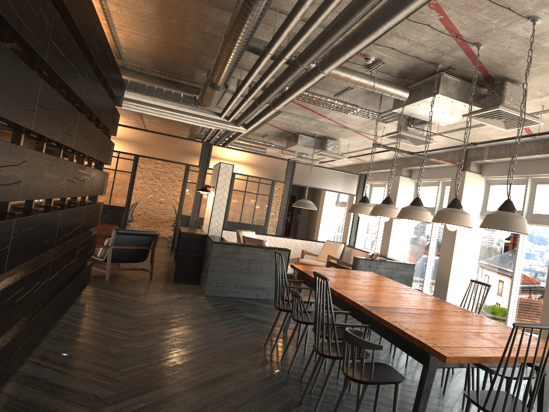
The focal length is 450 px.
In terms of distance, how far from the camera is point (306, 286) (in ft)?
30.7

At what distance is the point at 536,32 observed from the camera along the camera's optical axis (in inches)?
120

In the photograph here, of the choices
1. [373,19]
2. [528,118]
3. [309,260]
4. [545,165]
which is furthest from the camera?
[309,260]

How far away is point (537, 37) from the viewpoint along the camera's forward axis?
10.2ft

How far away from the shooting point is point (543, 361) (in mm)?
2369

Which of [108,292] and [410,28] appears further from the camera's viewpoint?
[108,292]

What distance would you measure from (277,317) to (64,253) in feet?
6.46

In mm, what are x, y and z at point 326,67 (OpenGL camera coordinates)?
(431, 1167, -3905)

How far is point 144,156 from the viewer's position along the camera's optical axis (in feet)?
37.1

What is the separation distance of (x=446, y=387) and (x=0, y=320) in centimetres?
341

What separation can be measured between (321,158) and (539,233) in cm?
783

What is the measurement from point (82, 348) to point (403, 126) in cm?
433

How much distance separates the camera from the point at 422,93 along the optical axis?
469 centimetres

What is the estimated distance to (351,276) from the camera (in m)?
5.45

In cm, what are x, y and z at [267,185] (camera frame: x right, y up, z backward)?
(-13, 54, -1295)

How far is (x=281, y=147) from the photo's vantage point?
1118 cm

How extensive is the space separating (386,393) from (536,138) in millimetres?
4388

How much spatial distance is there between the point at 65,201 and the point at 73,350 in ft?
4.51

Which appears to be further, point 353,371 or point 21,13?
point 353,371

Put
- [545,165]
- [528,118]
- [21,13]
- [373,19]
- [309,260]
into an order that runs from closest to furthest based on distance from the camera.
1. [21,13]
2. [373,19]
3. [528,118]
4. [545,165]
5. [309,260]

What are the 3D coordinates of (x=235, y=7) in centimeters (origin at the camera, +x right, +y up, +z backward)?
(-26, 144, -357)

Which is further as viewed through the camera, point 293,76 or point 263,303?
point 263,303

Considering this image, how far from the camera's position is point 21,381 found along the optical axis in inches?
152
